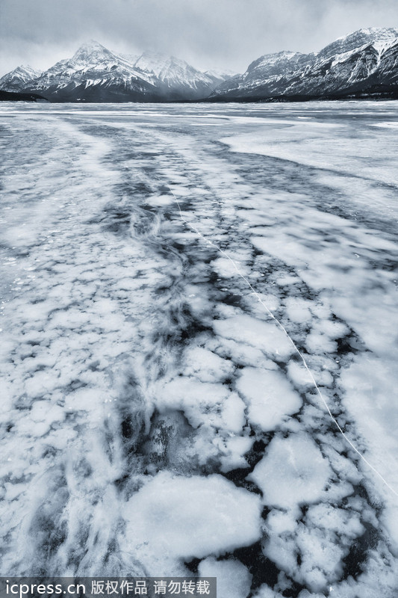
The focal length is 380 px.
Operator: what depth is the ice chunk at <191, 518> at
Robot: Approximately 1.72 meters
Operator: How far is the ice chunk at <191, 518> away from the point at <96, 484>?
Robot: Approximately 0.45 meters
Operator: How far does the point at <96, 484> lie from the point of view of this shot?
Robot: Approximately 1.73 meters
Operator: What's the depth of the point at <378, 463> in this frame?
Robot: Approximately 1.73 meters
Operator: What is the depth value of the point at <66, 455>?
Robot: Approximately 1.73 meters
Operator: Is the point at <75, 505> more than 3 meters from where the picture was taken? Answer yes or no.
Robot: No
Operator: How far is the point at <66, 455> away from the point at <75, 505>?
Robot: Approximately 0.23 meters
